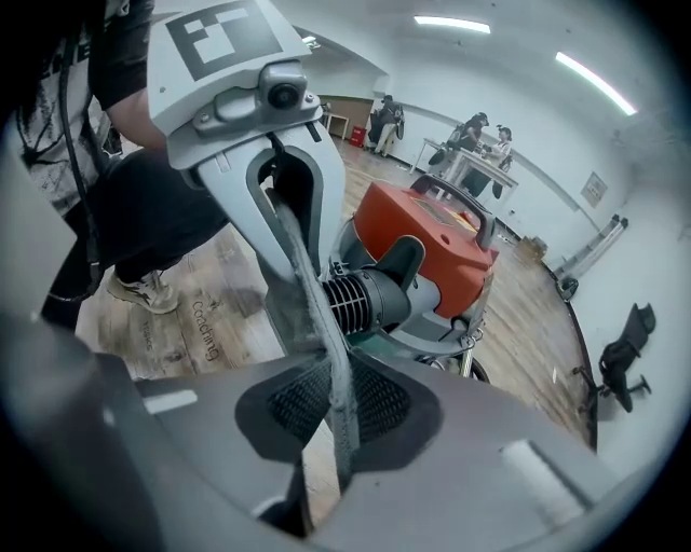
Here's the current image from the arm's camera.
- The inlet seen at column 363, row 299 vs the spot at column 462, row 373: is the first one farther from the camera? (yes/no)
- No.
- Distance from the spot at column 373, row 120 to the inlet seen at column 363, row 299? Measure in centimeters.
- About 470.1 centimeters.
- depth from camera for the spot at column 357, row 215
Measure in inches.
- About 8.7 inches.
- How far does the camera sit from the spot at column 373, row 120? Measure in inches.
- About 121.3 inches.
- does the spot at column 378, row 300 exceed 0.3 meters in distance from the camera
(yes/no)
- No.
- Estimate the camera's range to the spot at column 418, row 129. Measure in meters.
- About 2.924 meters.
